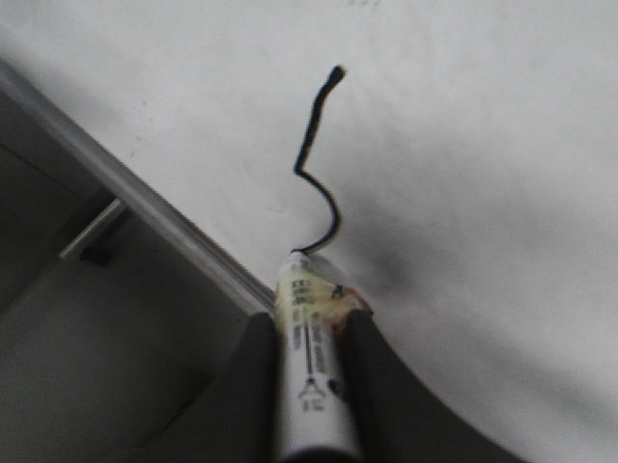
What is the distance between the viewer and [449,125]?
140mm

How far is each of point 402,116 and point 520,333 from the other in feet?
0.252

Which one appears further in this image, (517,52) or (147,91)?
(147,91)

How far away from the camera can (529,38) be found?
0.398 feet

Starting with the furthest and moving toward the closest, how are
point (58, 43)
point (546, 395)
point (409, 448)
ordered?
point (58, 43) > point (546, 395) > point (409, 448)

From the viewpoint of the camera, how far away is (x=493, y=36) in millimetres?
126

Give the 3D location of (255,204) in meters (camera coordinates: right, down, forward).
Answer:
(-0.024, -0.007, 0.198)

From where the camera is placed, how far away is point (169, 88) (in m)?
0.206

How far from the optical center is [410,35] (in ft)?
0.455

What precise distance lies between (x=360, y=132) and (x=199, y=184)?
0.293 ft

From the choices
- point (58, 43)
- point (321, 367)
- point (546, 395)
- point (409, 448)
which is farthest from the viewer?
point (58, 43)

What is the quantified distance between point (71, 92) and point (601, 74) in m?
0.245

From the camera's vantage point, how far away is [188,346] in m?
1.241

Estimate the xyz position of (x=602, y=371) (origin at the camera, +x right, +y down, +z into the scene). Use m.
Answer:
(0.083, 0.043, 0.136)

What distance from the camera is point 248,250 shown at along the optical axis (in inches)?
8.26

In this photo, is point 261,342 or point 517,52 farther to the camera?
point 517,52

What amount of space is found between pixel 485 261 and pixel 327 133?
0.068 m

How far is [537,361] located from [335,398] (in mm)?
93

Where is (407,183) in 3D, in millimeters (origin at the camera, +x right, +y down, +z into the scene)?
(31, -12, 154)

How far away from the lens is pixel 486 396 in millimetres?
162

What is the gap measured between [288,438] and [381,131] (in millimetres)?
105

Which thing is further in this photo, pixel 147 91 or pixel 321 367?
pixel 147 91

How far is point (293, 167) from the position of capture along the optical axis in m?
0.180
